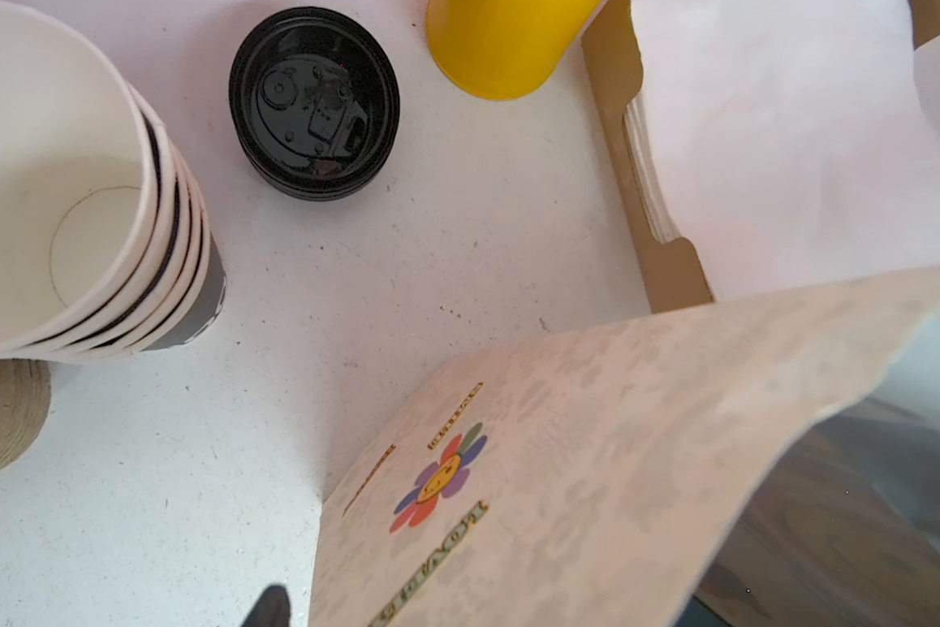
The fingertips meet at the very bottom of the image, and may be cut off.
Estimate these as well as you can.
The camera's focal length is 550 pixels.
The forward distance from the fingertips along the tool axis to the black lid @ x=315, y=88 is 26.5 centimeters.
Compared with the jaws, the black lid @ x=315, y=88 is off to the left.
